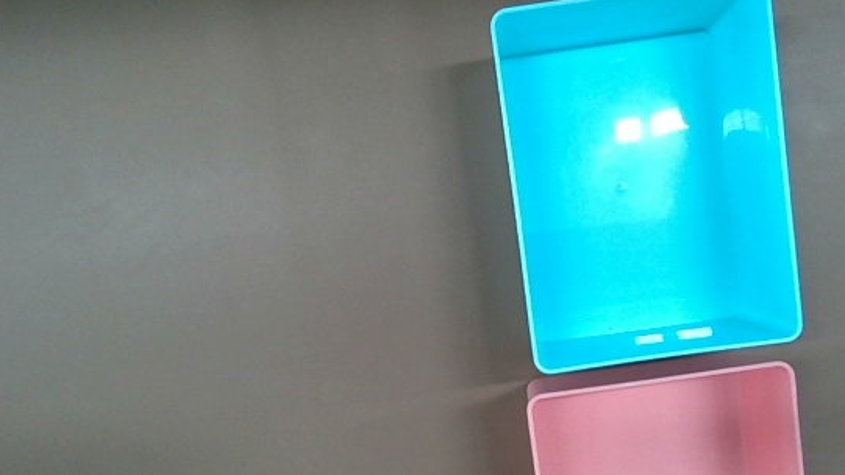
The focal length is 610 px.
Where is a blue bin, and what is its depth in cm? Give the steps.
Pixel: (642, 110)
Endpoints: (513, 191), (784, 156)
Span in pixels = √((784 − 513)² + (191 − 156)²) = 273 px
True span ≈ 25.3 cm
Distance from the camera = focal length × true span / span in pixels = 610 × 25.3 / 273 = 56.5 cm
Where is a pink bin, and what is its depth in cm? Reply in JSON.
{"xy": [697, 450], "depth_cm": 63.7}
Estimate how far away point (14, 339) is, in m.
0.643
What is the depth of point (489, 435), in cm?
64.2
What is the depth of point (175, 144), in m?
0.629
